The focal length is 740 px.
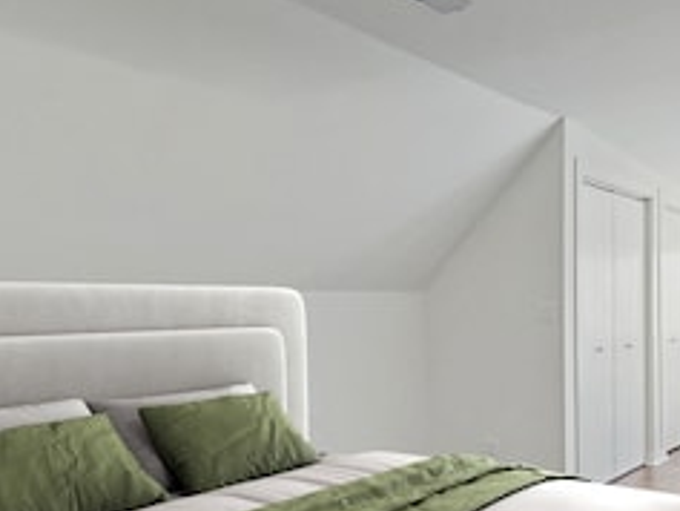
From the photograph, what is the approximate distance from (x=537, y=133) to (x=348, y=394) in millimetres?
1883

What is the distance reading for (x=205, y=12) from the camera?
257 cm

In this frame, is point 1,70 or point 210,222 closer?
point 1,70

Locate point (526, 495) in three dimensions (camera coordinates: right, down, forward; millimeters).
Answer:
(595, 761, 2265)

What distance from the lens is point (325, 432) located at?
13.8ft

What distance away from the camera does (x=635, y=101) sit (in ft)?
12.5

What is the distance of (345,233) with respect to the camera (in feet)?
13.2

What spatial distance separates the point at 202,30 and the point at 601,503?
6.59 feet

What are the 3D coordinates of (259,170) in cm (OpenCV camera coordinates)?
(-33, -36, 332)

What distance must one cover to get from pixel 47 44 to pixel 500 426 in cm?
332

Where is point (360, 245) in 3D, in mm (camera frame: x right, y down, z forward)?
(130, -45, 4178)

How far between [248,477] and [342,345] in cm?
180

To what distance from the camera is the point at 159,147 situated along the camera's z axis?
9.61ft

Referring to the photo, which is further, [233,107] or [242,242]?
[242,242]

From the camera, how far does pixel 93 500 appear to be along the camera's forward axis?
2266mm

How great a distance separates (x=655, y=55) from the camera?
10.3 ft

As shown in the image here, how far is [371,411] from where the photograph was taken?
4506mm

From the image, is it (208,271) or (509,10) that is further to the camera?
(208,271)

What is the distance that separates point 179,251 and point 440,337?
7.10 ft

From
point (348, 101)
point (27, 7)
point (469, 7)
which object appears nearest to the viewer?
point (27, 7)

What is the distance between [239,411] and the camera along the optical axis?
2.86m

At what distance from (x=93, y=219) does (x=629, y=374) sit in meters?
3.79

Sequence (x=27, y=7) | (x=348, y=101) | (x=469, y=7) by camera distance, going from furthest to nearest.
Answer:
1. (x=348, y=101)
2. (x=469, y=7)
3. (x=27, y=7)
